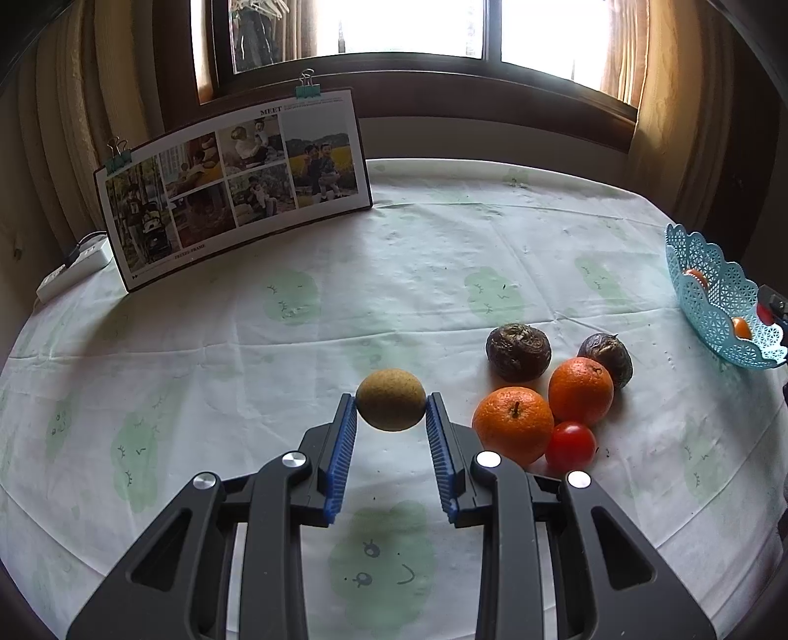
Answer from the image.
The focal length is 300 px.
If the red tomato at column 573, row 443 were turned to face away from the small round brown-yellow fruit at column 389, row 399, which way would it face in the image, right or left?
Right.
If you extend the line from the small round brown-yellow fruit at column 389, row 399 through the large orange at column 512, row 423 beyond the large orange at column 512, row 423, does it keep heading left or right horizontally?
Right.
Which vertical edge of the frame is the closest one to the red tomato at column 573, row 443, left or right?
Right.
